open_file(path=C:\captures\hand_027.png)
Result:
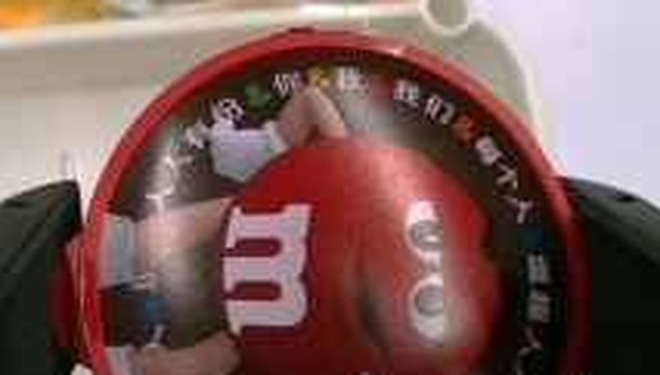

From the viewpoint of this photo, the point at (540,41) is 26 cm away.
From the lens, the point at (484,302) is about 8 cm away.
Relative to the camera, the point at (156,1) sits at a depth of 19 cm.
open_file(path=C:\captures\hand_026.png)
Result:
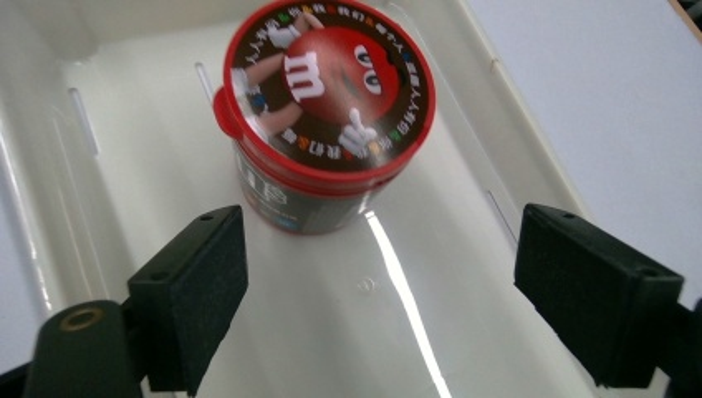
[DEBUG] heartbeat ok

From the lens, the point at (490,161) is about 21 cm away.
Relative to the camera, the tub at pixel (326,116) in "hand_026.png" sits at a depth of 10 cm.
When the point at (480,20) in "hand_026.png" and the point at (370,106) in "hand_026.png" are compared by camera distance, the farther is the point at (480,20) in "hand_026.png".
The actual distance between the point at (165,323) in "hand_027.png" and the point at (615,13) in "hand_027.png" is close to 24 cm.
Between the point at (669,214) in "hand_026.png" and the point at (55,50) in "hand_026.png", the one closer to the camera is the point at (55,50) in "hand_026.png".
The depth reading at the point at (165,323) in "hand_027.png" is 8 cm.
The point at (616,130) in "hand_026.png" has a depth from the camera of 25 cm.
